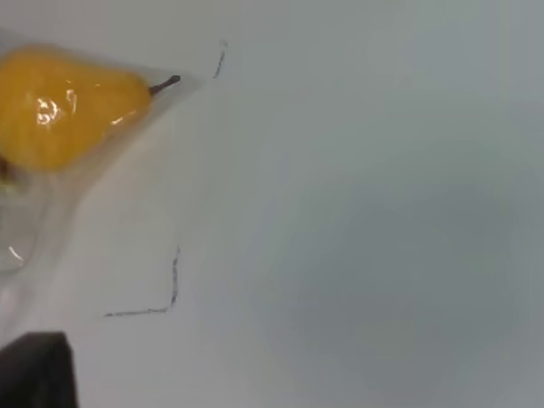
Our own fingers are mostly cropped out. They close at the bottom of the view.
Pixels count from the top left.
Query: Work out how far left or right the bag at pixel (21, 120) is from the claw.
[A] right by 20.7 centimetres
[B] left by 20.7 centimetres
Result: B
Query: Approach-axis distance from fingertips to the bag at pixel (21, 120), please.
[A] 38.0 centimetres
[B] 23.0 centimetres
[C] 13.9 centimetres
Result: A
